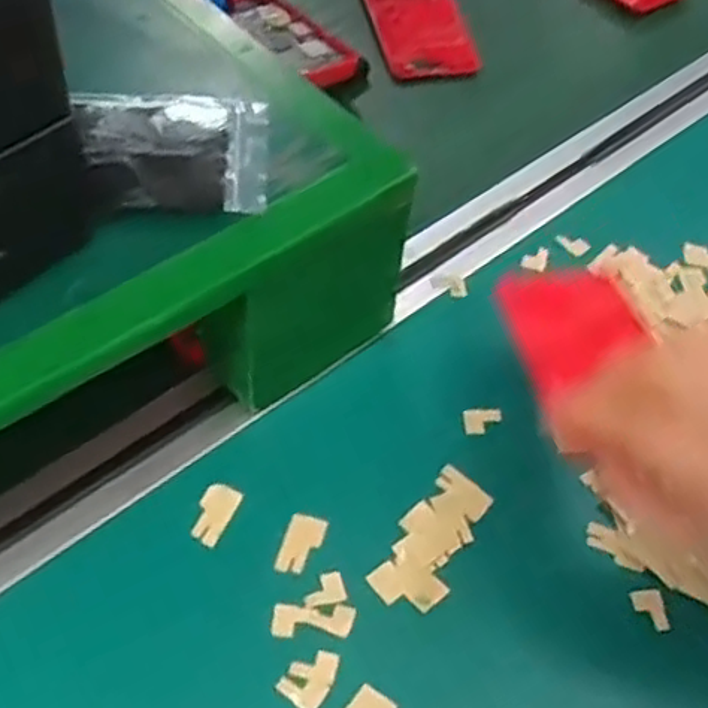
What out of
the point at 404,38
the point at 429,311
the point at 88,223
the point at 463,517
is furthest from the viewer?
the point at 404,38

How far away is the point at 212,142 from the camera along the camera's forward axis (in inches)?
14.45

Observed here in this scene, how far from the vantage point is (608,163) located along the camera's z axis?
55.3 centimetres

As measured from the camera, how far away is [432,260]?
493 millimetres

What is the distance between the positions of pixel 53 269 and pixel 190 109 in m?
0.10

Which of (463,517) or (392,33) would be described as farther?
(392,33)

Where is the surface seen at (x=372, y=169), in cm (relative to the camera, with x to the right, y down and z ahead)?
(0.8, -7.8, 37.5)

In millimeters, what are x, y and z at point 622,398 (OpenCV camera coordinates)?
(99, 16, 328)

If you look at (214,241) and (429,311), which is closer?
(214,241)

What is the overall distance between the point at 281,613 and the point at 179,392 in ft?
0.39

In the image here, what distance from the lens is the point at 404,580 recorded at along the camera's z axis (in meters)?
0.38

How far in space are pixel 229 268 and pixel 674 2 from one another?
0.50 meters

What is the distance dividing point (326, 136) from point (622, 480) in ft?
0.62

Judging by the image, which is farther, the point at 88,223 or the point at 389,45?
the point at 389,45

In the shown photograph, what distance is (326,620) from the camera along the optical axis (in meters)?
0.37

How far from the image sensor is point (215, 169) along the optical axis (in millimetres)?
363

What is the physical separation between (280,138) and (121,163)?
67 millimetres

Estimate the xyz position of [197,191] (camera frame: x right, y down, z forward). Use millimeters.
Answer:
(-62, -64, 355)

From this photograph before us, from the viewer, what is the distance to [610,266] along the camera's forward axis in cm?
50.0

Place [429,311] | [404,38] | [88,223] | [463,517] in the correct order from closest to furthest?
[88,223] → [463,517] → [429,311] → [404,38]

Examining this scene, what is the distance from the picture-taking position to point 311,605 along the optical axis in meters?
0.37

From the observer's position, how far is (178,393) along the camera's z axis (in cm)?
42.9

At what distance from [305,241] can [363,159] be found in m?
0.05
